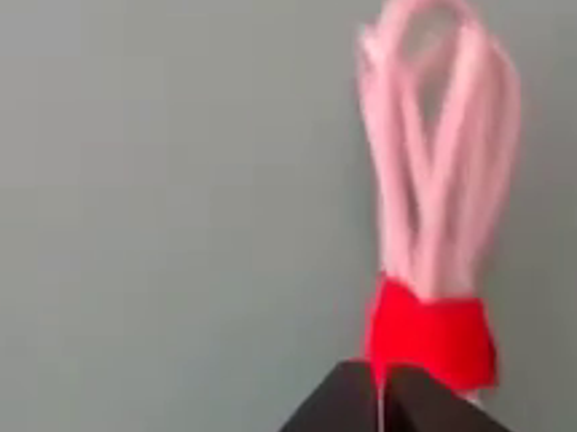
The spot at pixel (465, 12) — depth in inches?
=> Approximately 6.3 inches.
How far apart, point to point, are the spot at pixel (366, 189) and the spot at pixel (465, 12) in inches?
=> Approximately 1.5 inches.
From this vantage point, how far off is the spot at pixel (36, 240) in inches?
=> Approximately 6.4 inches.
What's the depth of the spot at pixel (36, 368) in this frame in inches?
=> Approximately 6.3 inches.
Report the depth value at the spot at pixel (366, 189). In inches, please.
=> Approximately 6.4 inches.
